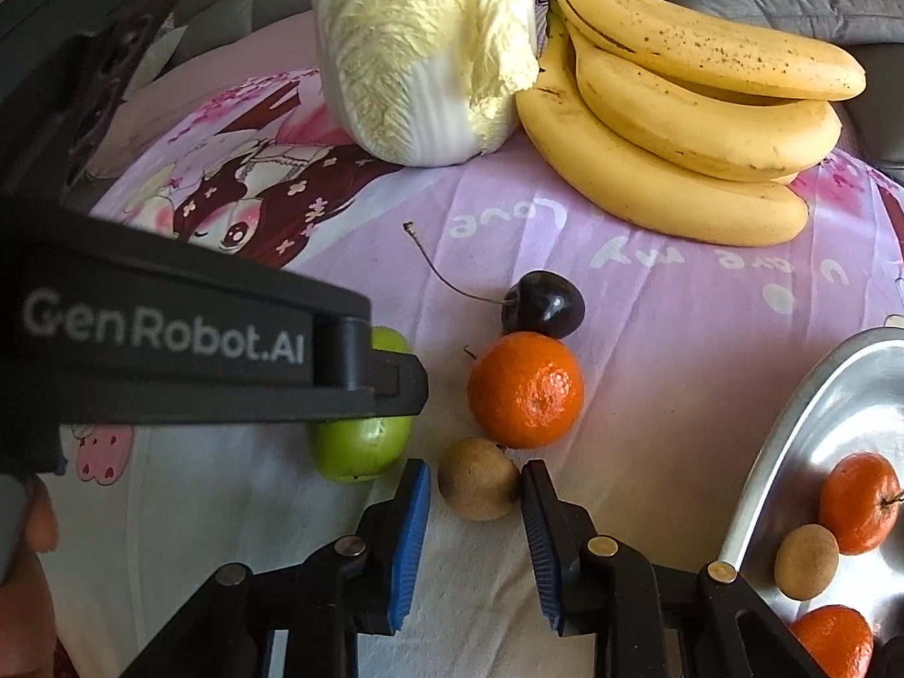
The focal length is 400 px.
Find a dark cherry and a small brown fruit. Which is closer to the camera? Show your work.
Dark cherry: at (544, 305), depth ≈ 13.5 cm
Small brown fruit: at (479, 477), depth ≈ 11.4 cm
Compare the depths: 11.4 < 13.5
Closer to the camera: small brown fruit
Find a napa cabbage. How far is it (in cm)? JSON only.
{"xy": [421, 29], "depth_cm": 11.5}
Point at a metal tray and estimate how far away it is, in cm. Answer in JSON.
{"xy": [790, 419], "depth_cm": 9.2}
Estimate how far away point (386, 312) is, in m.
0.165
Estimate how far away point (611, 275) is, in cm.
16.2
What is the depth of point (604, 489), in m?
0.123
